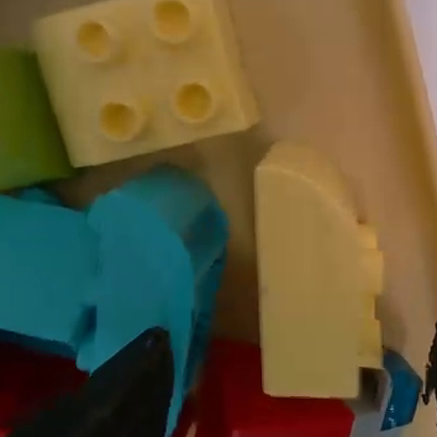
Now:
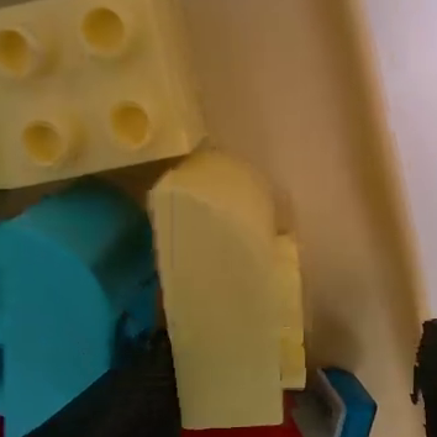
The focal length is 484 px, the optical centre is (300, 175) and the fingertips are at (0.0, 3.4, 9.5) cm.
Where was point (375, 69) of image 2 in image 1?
[417, 59]
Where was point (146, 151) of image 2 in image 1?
[209, 127]
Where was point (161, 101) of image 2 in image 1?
[220, 82]
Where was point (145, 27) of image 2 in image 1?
[207, 16]
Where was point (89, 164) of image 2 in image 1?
[159, 140]
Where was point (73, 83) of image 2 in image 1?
[145, 67]
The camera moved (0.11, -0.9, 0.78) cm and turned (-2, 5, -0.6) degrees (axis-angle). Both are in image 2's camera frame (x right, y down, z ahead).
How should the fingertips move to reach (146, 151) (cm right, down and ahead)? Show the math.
Same point in image 1: (209, 127)
Lens distortion: small
Corrected for the turn = (209, 127) rotated by (2, -5, 0.6) degrees = (165, 107)
Parallax in y = 107 − 151 = -44 px
Pixels from centre = 107 − 175 = -68 px
Depth = (focal length × move down − pixels from centre × move ahead) / parallax = (484 × (-0.9) − (-68) × 0.78) / (-44) = (-435.6 − (-53.04)) / (-44) = -382.56 / (-44) = 8.7 cm
Right of the camera = (x − centre x) × depth / focal length = (146 − 300) × 8.7 / 484 = -2.8 cm
Down from the camera = (y − centre y) × depth / focal length = (151 − 175) × 8.7 / 484 = -0.4 cm
Offset = (right, down, depth) − fingertips = (-2.8, -0.4, 8.7) − (0.0, 3.4, 9.5) = (-2.8, -3.8, -0.8) cm
Would closing now pinch that exact spot? no
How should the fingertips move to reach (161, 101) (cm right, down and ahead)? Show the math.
Same point in image 1: (220, 82)
Lens distortion: small
Corrected for the turn = (220, 82) rotated by (2, -5, 0.6) degrees = (176, 61)
Parallax in y = 61 − 101 = -40 px
Pixels from centre = 61 − 175 = -114 px
Depth = (focal length × move down − pixels from centre × move ahead) / parallax = (484 × (-0.9) − (-114) × 0.78) / (-40) = (-435.6 − (-88.92)) / (-40) = -346.68 / (-40) = 8.7 cm
Right of the camera = (x − centre x) × depth / focal length = (161 − 300) × 8.7 / 484 = -2.5 cm
Down from the camera = (y − centre y) × depth / focal length = (101 − 175) × 8.7 / 484 = -1.3 cm
Offset = (right, down, depth) − fingertips = (-2.5, -1.3, 8.7) − (0.0, 3.4, 9.5) = (-2.5, -4.7, -0.8) cm
Would closing now pinch that exact spot? no
